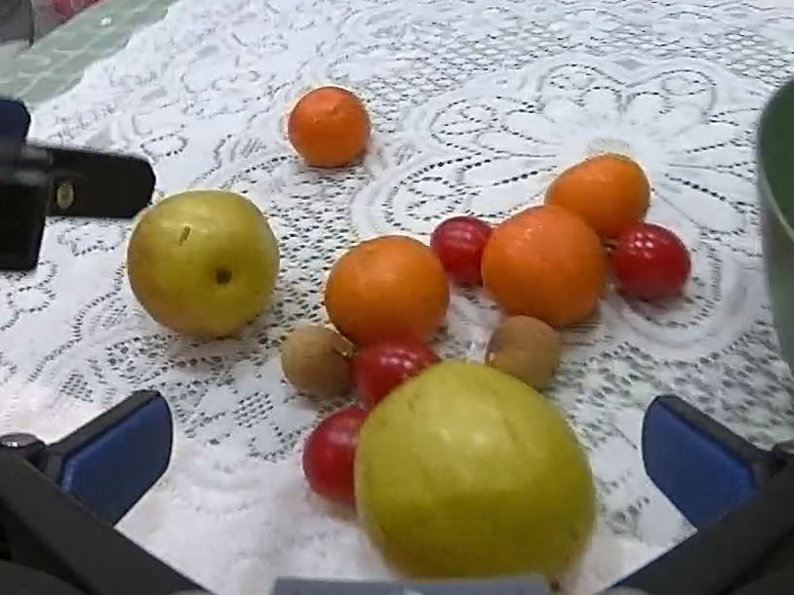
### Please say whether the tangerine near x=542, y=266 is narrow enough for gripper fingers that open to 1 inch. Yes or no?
no

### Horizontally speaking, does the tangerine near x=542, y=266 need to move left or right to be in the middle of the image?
left

